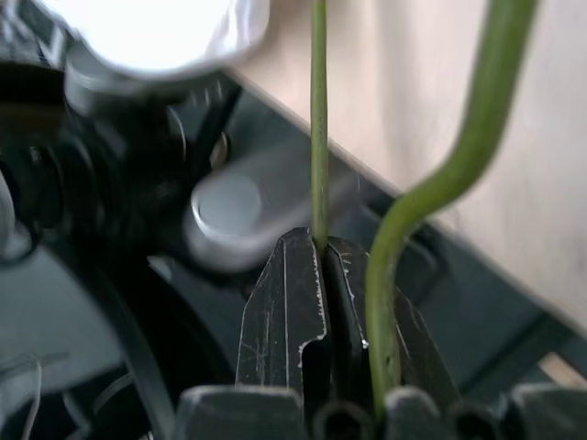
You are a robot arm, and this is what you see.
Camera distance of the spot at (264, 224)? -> 30cm
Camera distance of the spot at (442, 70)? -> 11cm
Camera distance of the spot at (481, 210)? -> 12cm
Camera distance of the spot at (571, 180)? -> 10cm
